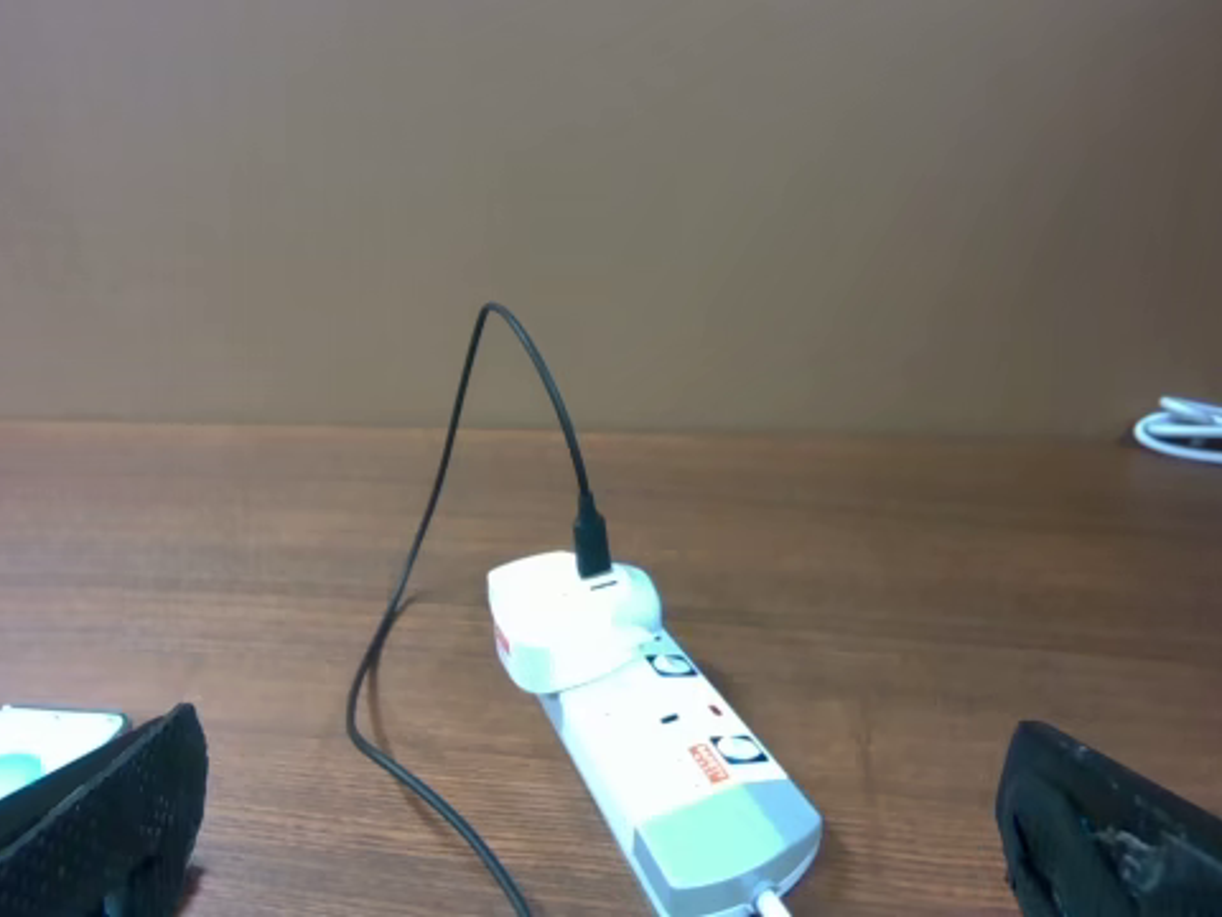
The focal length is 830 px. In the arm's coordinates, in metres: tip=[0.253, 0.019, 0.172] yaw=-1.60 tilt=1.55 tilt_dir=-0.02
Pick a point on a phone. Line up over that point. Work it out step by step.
Phone: pixel (26, 739)
Where the gripper would land: below the image
Error right in the image ≈ -0.251 m
Error up in the image ≈ 0.188 m
Image right, in the arm's axes = (cos(yaw), sin(yaw)) = (cos(-1.60), sin(-1.60)) = (-0.029, -1.000)
Image up, in the arm's axes = (-sin(yaw), cos(yaw)) = (1.000, -0.029)
Move = error right × image right + error up × image up = -0.251 × (-0.029, -1.000) + 0.188 × (1.000, -0.029) = (0.195, 0.246) m
New position = tip + move = (0.253, 0.019) + (0.195, 0.246) = (0.448, 0.265) m
Distance to move = √(0.195² + 0.246²) = 0.314 m
Already lined up (within 0.02 m)? 0.314 ≥ 0.02, so no
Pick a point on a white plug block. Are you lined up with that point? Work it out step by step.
White plug block: pixel (574, 622)
Where the gripper would land: below the image
Error right in the image ≈ -0.017 m
Error up in the image ≈ 0.204 m
Image right, in the arm's axes = (cos(yaw), sin(yaw)) = (cos(-1.60), sin(-1.60)) = (-0.029, -1.000)
Image up, in the arm's axes = (-sin(yaw), cos(yaw)) = (1.000, -0.029)
Move = error right × image right + error up × image up = -0.017 × (-0.029, -1.000) + 0.204 × (1.000, -0.029) = (0.204, 0.011) m
New position = tip + move = (0.253, 0.019) + (0.204, 0.011) = (0.457, 0.030) m
Distance to move = √(0.204² + 0.011²) = 0.204 m
Lined up (within 0.02 m)? 0.204 ≥ 0.02, so no
